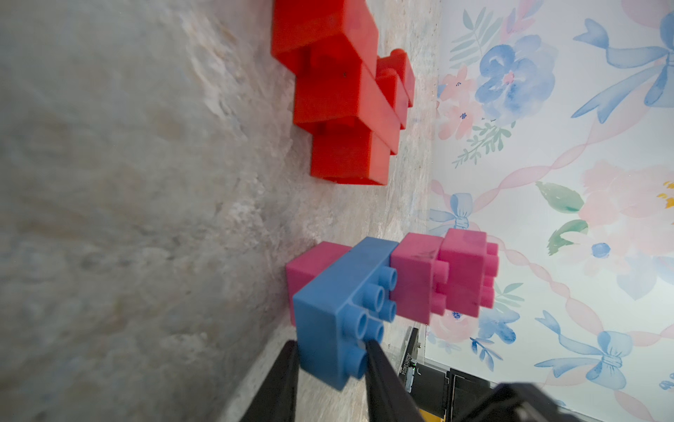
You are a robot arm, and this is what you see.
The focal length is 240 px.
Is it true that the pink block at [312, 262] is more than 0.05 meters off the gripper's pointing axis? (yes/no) No.
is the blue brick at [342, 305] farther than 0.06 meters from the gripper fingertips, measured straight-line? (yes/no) No.
